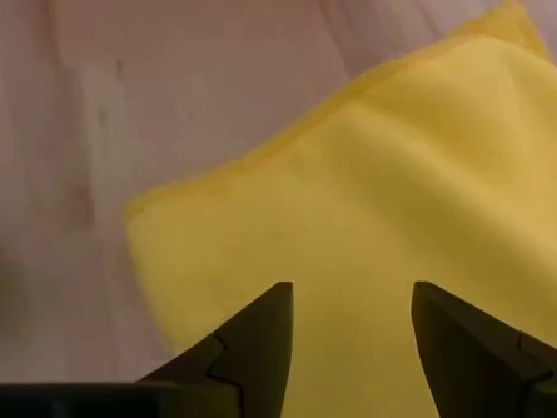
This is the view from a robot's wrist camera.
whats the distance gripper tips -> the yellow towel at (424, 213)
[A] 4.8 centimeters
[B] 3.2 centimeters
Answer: [A] 4.8 centimeters
